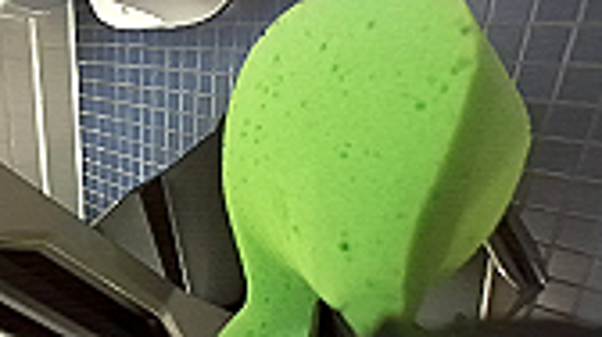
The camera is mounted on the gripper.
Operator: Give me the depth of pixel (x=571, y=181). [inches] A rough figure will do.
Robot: 18 inches
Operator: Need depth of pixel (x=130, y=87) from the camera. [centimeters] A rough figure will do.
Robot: 89 centimeters
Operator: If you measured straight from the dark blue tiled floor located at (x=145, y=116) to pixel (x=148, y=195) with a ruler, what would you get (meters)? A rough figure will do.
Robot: 0.45 meters
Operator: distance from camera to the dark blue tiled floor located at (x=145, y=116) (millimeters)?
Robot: 879 millimeters
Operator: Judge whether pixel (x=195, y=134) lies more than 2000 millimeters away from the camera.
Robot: no
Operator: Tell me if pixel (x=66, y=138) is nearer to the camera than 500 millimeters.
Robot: no
